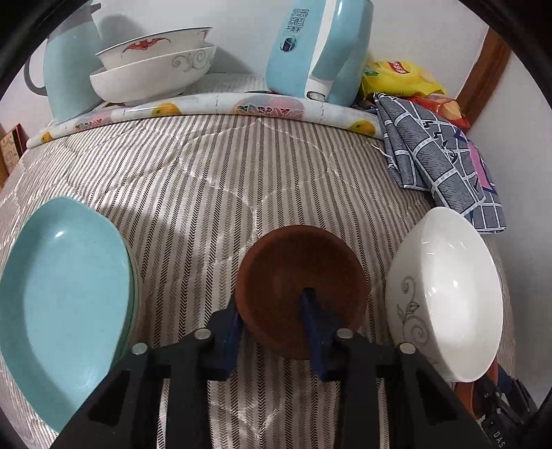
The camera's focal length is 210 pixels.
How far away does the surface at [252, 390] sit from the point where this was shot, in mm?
The camera is 100 millimeters from the surface at [252, 390].
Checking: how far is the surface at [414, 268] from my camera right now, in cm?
Approximately 8.9 centimeters.
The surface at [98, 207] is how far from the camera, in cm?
The surface at [98, 207] sits about 13.7 centimeters away.
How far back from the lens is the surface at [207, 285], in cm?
12.6 centimeters from the camera.
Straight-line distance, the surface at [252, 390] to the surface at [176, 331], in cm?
Roughly 5.7 centimeters in a straight line.
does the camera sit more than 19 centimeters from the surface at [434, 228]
Nope
